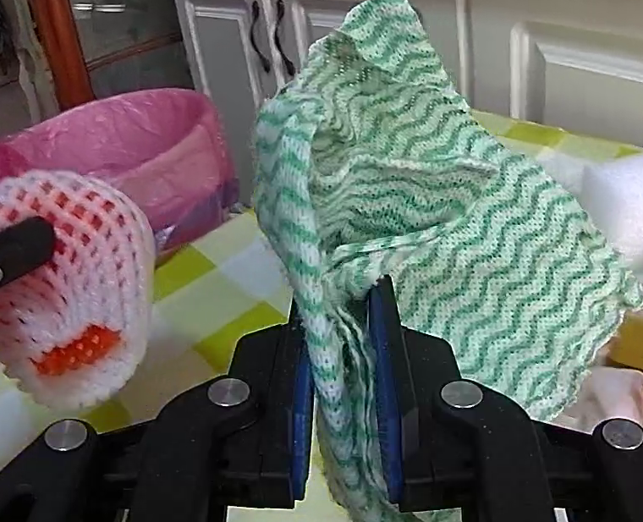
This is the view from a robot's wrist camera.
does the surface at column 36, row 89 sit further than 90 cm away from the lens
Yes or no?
yes
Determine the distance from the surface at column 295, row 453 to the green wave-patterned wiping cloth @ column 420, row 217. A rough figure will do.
approximately 7 cm
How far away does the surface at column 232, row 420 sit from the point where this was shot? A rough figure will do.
approximately 8 cm
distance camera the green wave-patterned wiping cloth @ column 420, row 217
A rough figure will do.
approximately 13 cm
